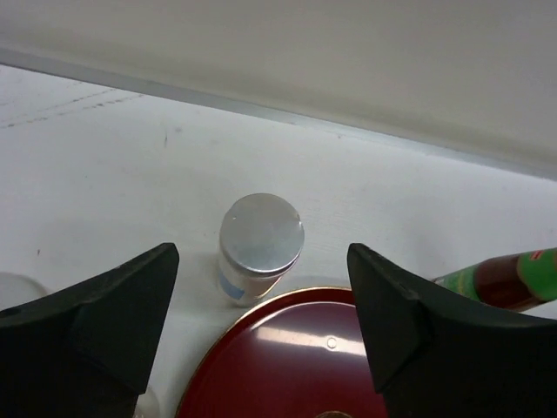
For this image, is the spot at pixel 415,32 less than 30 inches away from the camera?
Yes
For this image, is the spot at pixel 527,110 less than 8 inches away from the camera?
No
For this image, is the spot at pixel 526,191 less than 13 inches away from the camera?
No
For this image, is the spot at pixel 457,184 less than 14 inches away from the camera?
No
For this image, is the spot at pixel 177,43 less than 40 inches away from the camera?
Yes
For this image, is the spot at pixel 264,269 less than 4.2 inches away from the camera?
No
